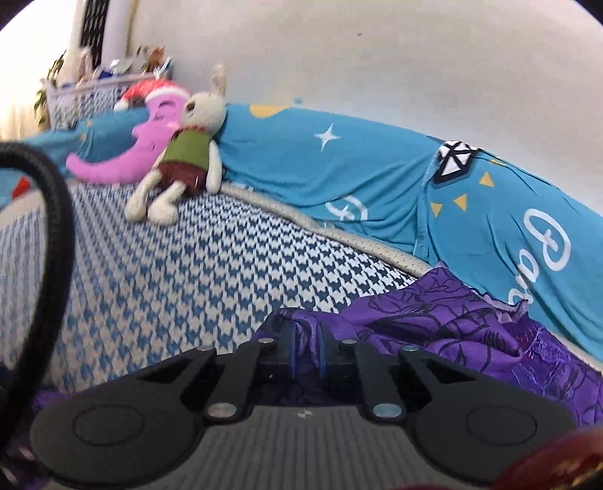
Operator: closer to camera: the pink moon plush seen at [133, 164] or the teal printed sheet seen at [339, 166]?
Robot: the teal printed sheet
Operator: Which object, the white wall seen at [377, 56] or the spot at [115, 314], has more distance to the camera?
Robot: the white wall seen at [377, 56]
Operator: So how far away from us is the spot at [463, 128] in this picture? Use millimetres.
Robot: approximately 360 millimetres
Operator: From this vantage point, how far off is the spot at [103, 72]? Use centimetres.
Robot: approximately 49.2 centimetres
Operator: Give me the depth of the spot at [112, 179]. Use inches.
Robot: approximately 19.4 inches
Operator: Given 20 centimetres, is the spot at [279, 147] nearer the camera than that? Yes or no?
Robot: no
